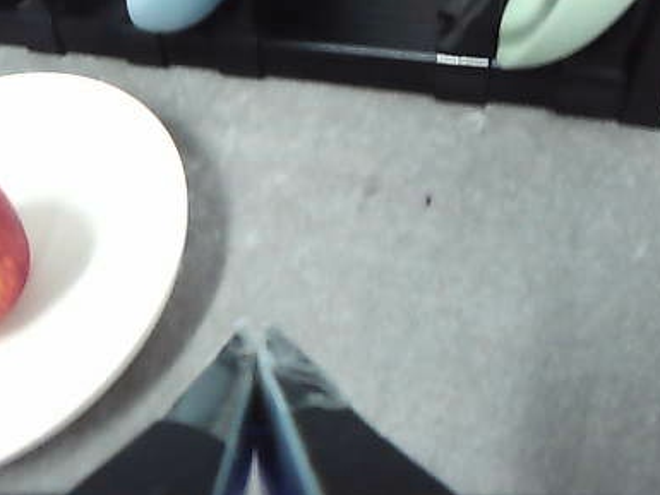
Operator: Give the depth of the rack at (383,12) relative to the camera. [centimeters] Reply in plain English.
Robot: About 38.3 cm.
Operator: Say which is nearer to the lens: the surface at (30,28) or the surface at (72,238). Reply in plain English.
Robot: That would be the surface at (72,238).
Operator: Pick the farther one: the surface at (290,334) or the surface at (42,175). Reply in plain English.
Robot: The surface at (42,175) is more distant.
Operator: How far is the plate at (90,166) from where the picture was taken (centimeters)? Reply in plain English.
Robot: Roughly 35.0 cm.
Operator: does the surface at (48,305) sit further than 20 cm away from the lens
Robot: yep
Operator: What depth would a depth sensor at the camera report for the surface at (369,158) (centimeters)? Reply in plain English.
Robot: I'd estimate 33.9 cm.
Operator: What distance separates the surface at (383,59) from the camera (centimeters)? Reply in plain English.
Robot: It's roughly 34.5 cm from the lens.
